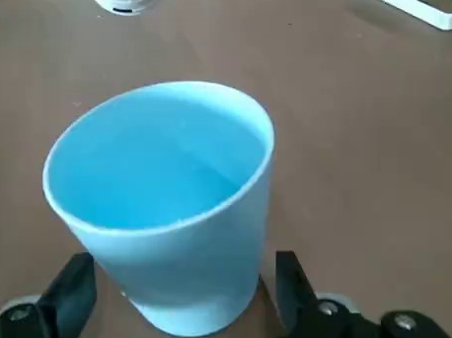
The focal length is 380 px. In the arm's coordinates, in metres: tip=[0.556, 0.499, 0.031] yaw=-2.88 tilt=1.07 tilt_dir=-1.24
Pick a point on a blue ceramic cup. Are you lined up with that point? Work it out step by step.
Blue ceramic cup: pixel (158, 179)
Where the gripper would land if it went straight down: (197, 295)
Gap right in the picture ~ -0.011 m
Gap up in the picture ~ 0.030 m
Picture right, in the arm's axes = (cos(yaw), sin(yaw)) = (cos(-2.88), sin(-2.88)) = (-0.966, -0.259)
Picture up, in the arm's axes = (-sin(yaw), cos(yaw)) = (0.259, -0.966)
Move = gap right * picture right + gap up * picture up = -0.011 * (-0.966, -0.259) + 0.030 * (0.259, -0.966) = (0.018, -0.026) m
Goal = tip + move = (0.556, 0.499) + (0.018, -0.026) = (0.574, 0.473) m
Distance to move = sqrt(0.018**2 + (-0.026)**2) = 0.032 m
Lined up (within 0.02 m)? 0.032 >= 0.02, so no
